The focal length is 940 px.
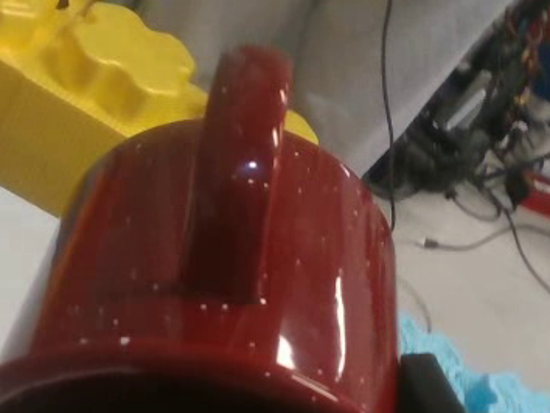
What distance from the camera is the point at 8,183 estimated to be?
951mm

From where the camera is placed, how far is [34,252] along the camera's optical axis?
23.37 inches

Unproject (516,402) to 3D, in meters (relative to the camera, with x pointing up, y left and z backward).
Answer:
(-0.235, -0.287, -1.131)

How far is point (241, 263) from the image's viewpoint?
0.458 ft

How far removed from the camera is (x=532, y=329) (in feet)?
6.76

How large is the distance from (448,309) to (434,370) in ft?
5.92

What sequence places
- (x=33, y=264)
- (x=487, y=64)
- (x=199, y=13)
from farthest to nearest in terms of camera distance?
(x=487, y=64) > (x=199, y=13) > (x=33, y=264)

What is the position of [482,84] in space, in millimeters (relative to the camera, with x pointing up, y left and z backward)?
(270, -458, -2140)

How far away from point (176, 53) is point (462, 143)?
4.245ft

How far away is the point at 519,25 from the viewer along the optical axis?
221.0 cm

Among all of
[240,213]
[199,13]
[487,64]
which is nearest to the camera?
[240,213]

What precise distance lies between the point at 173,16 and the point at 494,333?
114.8 cm

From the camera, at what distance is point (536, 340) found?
6.687ft

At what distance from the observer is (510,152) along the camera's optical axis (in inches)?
102.26

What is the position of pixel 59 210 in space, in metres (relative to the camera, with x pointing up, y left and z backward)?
(-0.004, 0.221, -0.956)

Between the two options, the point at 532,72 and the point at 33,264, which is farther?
the point at 532,72

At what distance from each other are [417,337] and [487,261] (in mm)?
1099

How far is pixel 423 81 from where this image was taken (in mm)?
1102

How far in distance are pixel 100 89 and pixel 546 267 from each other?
5.462 ft

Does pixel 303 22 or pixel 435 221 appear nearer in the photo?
pixel 303 22

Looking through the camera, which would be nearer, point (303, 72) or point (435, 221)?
point (303, 72)

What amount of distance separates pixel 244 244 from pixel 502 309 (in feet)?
6.54

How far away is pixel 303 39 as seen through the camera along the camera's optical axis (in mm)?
1118
